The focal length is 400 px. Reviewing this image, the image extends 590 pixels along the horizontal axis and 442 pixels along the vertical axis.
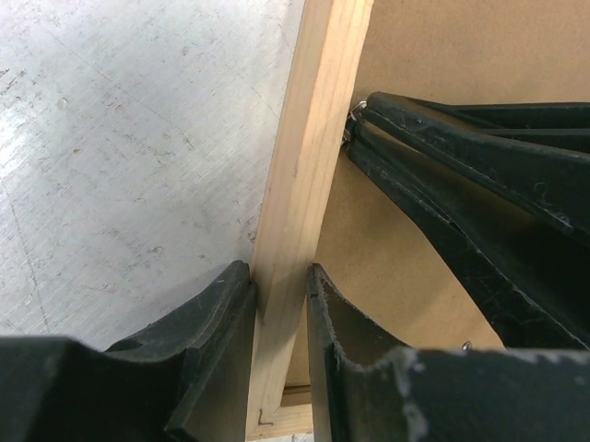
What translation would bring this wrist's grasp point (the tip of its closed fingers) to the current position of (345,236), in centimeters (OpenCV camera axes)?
(2.7, -1.3, 1.5)

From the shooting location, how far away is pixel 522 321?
0.102 metres

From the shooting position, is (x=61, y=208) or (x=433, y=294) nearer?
(x=61, y=208)

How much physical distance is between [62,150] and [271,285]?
0.254 feet

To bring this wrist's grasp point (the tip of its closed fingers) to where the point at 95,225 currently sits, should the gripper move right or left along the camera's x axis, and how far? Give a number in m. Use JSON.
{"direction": "left", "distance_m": 0.056}

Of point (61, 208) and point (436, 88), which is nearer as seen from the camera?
point (61, 208)

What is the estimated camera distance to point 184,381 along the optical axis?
62 millimetres

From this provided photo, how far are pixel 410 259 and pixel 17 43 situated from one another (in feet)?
0.536

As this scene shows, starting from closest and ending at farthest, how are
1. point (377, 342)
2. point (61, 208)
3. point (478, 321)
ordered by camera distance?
point (377, 342) < point (61, 208) < point (478, 321)

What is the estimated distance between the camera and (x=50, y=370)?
34 mm

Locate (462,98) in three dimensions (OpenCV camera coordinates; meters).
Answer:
(0.073, -0.054, 0.174)

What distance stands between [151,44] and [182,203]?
5.0 centimetres

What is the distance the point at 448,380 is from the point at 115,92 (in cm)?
12.0

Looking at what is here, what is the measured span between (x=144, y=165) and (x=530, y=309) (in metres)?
0.118

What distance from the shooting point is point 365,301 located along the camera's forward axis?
18.1 cm

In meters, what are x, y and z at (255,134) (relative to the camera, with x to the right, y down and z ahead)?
(-0.014, -0.030, 0.141)

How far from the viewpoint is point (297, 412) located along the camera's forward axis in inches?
6.42

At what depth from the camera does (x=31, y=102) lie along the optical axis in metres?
0.109

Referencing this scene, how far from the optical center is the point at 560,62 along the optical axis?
193 millimetres

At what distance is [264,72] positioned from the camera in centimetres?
13.7

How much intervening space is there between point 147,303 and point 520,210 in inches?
4.72

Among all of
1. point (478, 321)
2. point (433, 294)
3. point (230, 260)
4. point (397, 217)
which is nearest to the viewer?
point (230, 260)

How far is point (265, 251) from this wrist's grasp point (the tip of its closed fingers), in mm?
11

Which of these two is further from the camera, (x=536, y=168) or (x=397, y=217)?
(x=397, y=217)

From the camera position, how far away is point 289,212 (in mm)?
134

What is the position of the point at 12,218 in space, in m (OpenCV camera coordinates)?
(-0.082, -0.001, 0.113)

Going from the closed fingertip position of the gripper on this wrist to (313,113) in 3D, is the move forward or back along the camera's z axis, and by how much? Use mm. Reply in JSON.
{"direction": "back", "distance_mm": 20}
